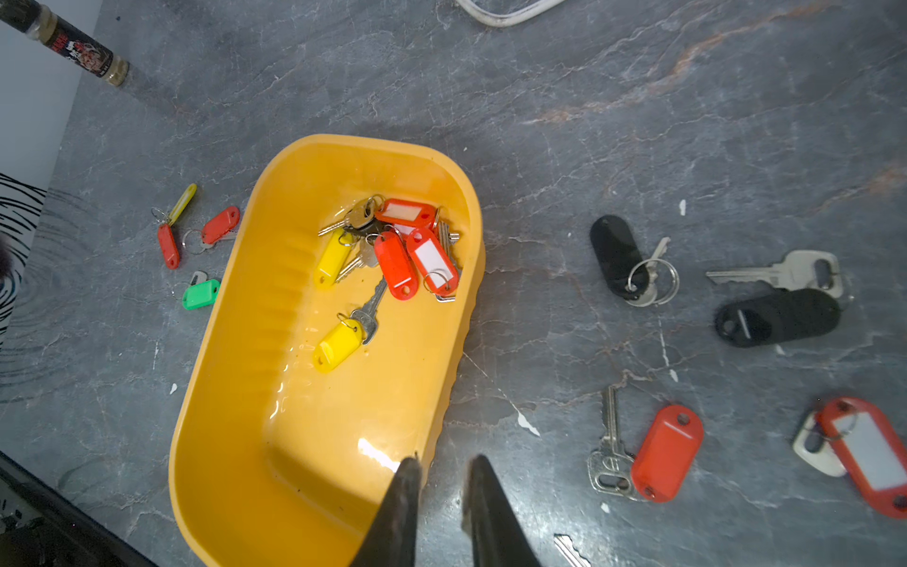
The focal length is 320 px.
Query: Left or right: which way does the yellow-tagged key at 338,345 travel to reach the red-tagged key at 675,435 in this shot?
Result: right
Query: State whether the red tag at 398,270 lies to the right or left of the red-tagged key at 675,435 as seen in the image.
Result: left
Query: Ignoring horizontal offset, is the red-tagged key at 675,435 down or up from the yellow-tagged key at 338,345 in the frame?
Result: down
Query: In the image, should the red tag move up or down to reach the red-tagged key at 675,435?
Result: down
